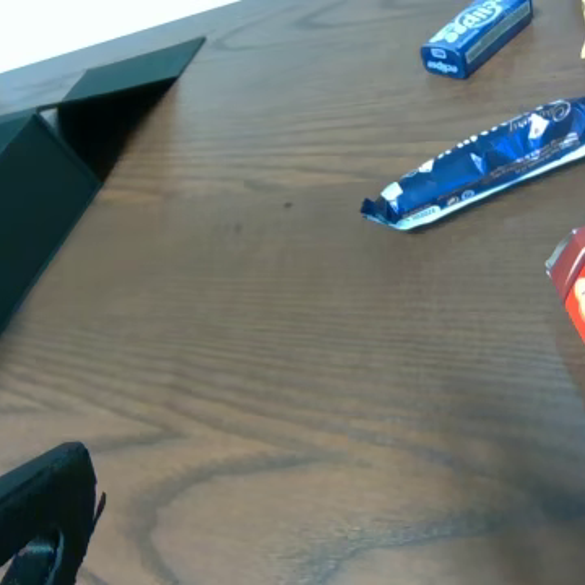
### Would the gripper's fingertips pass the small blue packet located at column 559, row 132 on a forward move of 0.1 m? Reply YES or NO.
NO

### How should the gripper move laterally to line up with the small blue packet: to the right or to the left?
right

